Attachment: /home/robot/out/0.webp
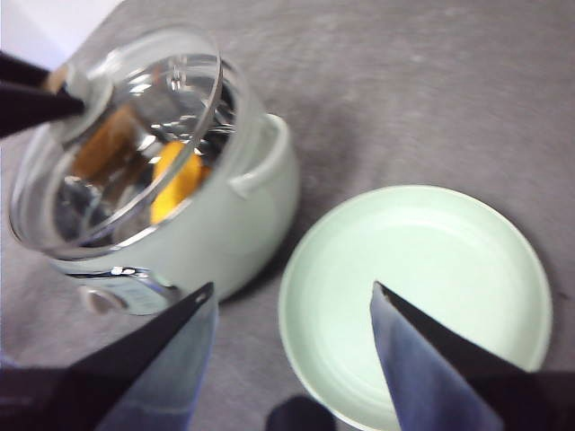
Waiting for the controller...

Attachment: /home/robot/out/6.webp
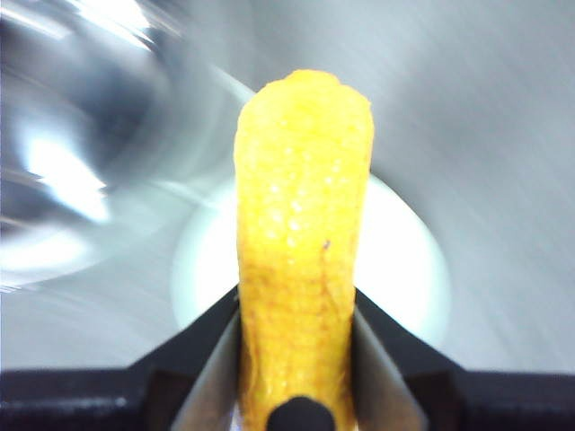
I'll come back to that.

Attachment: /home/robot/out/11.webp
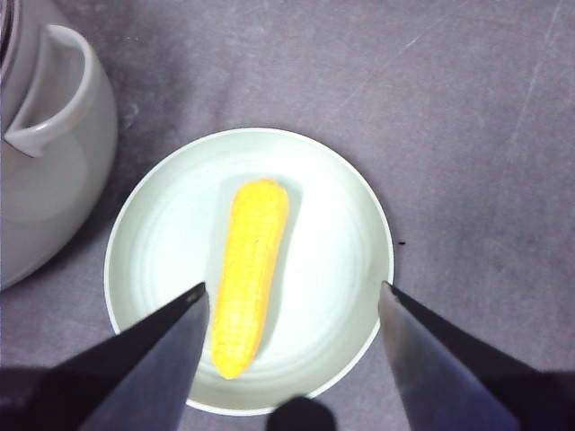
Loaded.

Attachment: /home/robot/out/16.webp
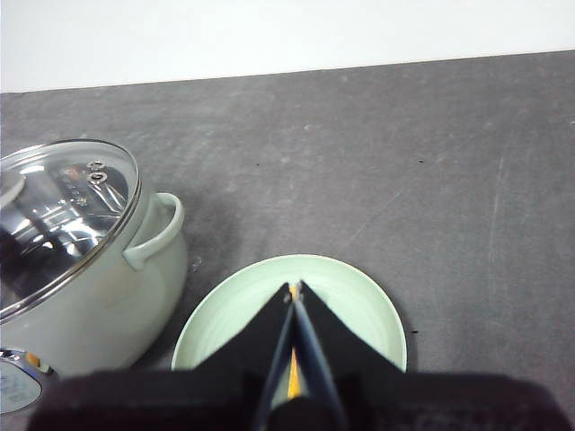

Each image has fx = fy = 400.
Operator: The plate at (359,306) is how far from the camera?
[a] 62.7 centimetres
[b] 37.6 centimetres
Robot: b
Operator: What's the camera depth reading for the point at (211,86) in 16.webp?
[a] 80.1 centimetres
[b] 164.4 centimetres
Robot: a
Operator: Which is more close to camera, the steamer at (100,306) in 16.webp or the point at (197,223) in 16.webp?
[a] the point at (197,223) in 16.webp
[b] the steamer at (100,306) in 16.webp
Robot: b
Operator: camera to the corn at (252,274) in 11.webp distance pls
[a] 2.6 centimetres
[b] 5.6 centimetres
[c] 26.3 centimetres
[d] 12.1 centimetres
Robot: c
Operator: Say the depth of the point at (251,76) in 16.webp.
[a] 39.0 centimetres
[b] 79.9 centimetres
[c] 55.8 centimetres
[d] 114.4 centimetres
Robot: b
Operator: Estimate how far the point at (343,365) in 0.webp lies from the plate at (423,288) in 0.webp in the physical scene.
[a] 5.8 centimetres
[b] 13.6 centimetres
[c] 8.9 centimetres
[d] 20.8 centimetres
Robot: c
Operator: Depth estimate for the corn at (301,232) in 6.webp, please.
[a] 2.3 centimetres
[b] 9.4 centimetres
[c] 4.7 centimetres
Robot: b
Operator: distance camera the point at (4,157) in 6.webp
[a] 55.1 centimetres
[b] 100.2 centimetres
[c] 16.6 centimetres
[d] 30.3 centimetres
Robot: d
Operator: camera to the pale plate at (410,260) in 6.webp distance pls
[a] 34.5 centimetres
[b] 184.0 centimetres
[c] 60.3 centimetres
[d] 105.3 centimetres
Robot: a
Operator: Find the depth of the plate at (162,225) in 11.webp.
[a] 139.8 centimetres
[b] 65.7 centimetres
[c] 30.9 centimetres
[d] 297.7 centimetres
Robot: c
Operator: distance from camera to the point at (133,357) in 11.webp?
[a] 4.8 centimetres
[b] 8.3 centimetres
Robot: b
